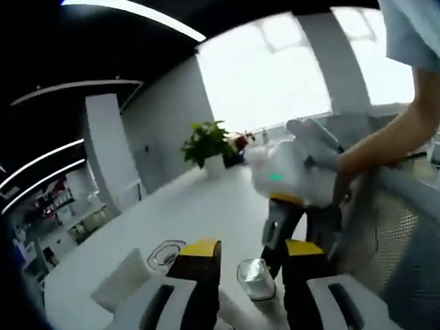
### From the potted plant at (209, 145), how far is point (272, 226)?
About 83.4 cm

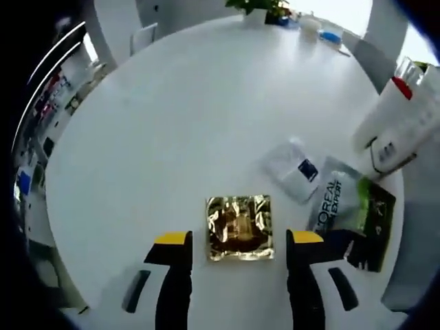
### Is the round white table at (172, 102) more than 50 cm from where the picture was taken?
No

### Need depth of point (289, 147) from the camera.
About 16.2 cm

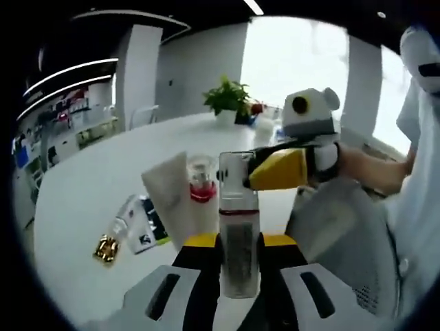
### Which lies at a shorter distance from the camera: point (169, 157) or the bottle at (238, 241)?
The bottle at (238, 241)

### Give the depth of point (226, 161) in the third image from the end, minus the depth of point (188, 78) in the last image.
-125.3 cm

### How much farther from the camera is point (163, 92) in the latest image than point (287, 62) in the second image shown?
244.9 cm

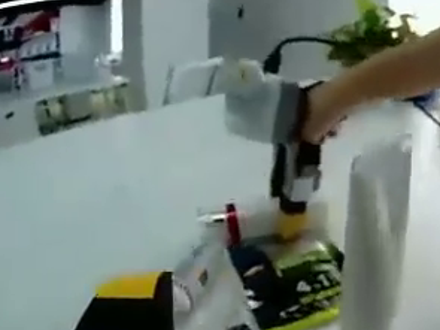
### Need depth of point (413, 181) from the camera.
About 44.4 cm

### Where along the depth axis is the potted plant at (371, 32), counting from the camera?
About 88.5 cm

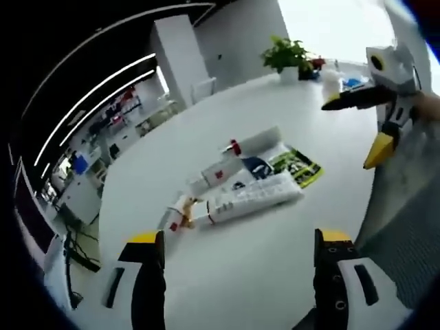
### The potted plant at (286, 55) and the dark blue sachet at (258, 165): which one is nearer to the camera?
The dark blue sachet

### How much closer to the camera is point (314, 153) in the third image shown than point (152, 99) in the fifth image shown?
227.9 cm

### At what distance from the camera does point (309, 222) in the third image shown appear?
About 25.6 cm

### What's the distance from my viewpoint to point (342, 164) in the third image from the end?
About 16.9 cm

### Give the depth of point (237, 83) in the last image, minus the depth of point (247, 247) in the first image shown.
242.9 cm

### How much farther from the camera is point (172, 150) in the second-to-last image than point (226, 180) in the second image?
55.6 cm

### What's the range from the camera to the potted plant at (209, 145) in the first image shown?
About 97.5 cm

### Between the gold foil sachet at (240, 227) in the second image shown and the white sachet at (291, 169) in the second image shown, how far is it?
About 8.2 cm

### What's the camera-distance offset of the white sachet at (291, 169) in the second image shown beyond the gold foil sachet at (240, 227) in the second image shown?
About 2.2 cm

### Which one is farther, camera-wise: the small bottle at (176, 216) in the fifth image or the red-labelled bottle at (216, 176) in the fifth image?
The red-labelled bottle

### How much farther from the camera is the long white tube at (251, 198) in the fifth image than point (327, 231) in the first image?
10.1 cm

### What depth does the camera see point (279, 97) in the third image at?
About 200.0 cm

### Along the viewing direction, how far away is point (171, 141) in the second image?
About 17.6 cm

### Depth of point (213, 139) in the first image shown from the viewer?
About 98.7 cm

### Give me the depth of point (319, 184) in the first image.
About 10.8 cm

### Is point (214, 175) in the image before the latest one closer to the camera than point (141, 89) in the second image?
No

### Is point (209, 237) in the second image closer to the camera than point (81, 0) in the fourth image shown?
Yes

